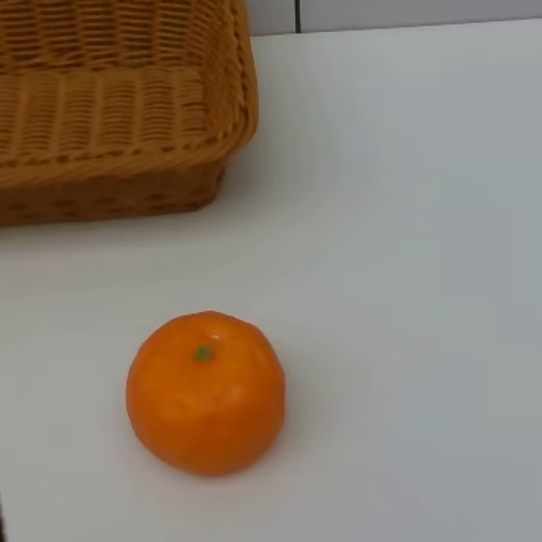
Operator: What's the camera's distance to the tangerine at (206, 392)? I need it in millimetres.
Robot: Approximately 388 millimetres.
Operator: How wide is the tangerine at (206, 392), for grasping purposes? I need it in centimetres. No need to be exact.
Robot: Maybe 7 centimetres.
